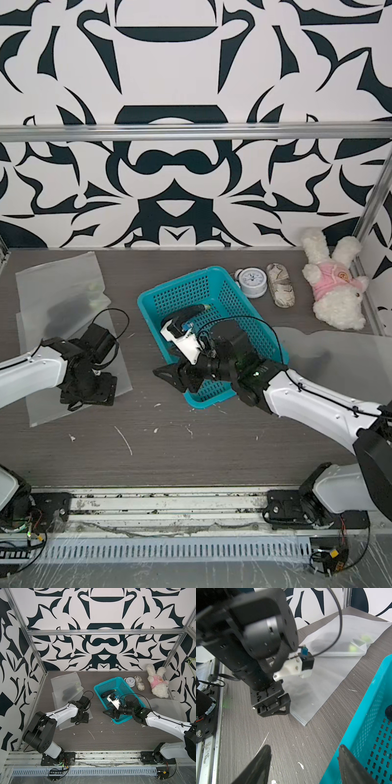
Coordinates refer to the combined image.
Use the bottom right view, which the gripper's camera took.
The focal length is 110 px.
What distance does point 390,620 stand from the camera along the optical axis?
0.43 meters

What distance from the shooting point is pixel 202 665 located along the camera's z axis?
0.59 metres

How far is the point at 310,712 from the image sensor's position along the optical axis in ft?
0.93

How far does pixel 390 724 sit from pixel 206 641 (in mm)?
341

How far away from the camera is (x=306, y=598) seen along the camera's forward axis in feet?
1.83

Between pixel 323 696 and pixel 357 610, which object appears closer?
pixel 323 696

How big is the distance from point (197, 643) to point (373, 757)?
1.057 feet

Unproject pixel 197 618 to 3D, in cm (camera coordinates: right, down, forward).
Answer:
(-10.2, -6.7, 13.1)

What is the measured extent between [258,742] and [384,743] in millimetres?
278

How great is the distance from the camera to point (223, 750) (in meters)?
0.30

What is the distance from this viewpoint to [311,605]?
1.915 feet

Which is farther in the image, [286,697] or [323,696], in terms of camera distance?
[323,696]

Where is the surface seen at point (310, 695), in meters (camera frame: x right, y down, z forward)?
(0.049, 0.027, 0.313)

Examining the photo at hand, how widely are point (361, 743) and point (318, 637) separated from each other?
1.351 feet

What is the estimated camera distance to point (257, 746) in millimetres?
276

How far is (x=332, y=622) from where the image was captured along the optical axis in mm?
522

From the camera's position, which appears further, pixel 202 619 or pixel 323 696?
pixel 323 696
